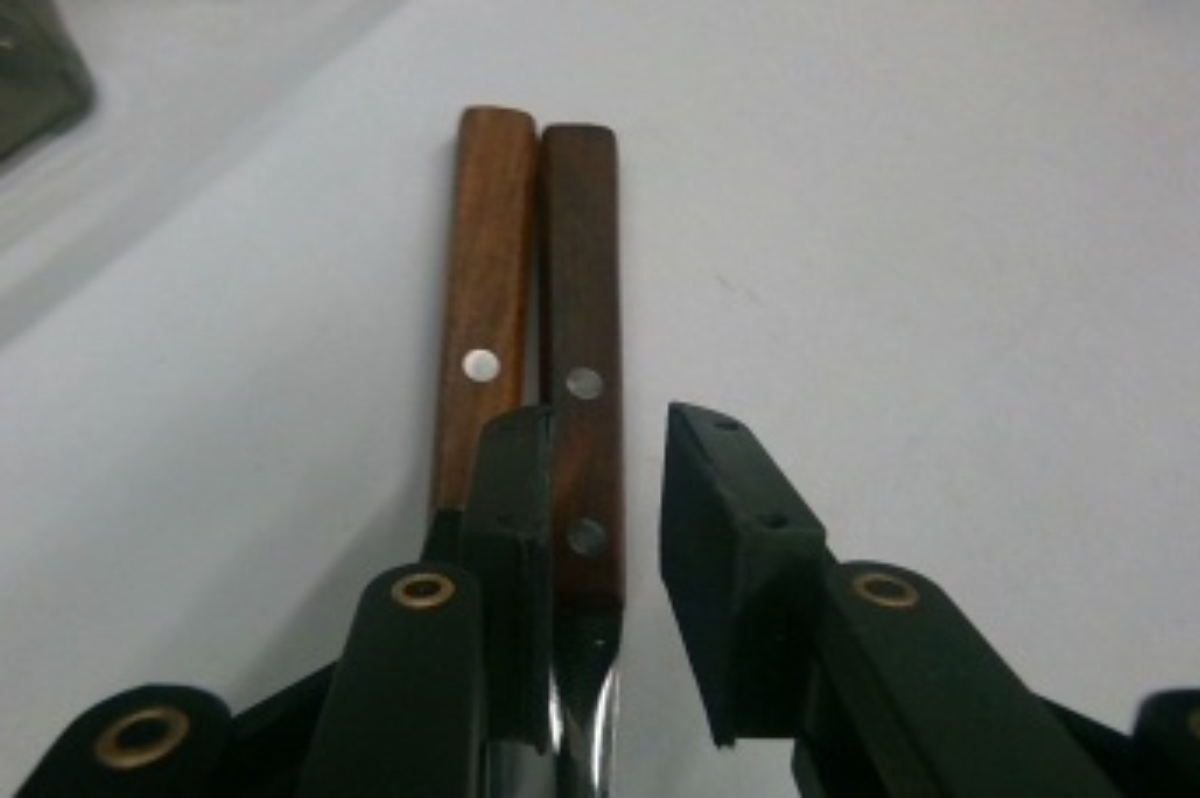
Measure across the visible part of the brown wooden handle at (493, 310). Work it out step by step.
Real size: about 1.4 cm
Edges: (444, 307), (528, 313)
Size in pixels = sqrt((528 - 444)^2 + (313 - 307)^2) = 84 px
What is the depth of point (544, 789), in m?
0.096
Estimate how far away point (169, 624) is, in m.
0.116
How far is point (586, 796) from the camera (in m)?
0.092
